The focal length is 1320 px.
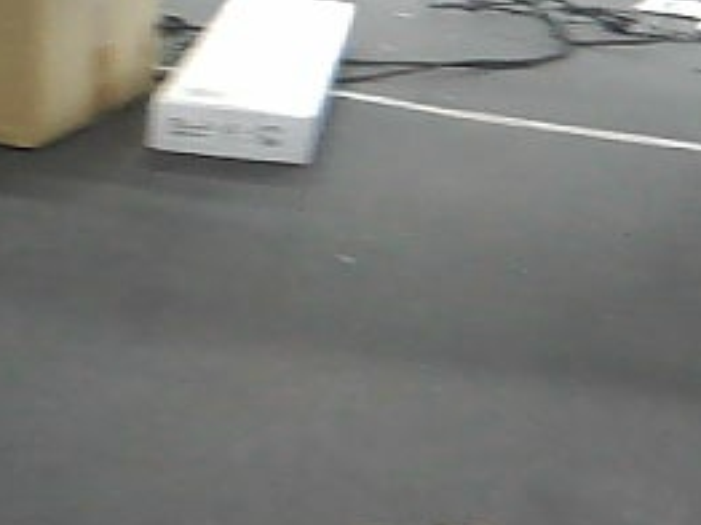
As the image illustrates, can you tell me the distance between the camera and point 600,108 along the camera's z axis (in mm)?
1484

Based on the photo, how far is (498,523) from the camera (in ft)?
2.073

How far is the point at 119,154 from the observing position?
114.3 cm

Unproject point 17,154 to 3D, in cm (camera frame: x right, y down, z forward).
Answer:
(-27.6, -8.9, 111.9)

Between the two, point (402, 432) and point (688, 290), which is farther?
point (688, 290)

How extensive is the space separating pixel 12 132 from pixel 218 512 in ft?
1.953

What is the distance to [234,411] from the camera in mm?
721

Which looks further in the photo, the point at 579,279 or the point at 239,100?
the point at 239,100

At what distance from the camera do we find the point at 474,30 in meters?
1.831

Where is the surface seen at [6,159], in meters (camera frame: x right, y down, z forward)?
(-0.282, -0.084, 1.108)

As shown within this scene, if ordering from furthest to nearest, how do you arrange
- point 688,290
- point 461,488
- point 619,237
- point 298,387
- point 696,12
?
point 696,12, point 619,237, point 688,290, point 298,387, point 461,488

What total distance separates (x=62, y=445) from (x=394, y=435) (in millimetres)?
172

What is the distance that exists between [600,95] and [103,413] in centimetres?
97.5

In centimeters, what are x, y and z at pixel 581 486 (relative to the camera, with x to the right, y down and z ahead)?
(12.0, 11.6, 67.7)

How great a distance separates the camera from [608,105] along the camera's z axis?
58.60 inches

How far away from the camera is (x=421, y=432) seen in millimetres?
716

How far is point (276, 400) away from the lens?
2.424 ft

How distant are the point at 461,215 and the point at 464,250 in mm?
79

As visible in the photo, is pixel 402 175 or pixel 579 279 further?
pixel 402 175

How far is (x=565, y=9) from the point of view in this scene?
2.035m

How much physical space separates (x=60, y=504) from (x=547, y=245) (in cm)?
51.0

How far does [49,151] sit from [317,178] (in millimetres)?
225

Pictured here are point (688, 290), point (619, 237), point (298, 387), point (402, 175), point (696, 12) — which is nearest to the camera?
point (298, 387)
